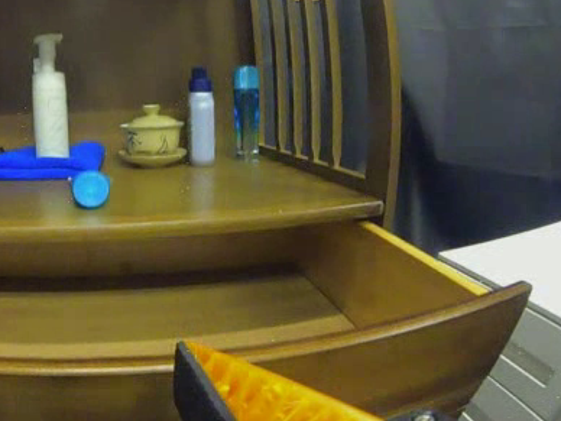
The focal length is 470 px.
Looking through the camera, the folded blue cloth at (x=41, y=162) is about forty-nine centimetres away.
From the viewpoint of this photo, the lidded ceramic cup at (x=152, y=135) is fifty-seven centimetres away.
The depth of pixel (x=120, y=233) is thirty-five centimetres.
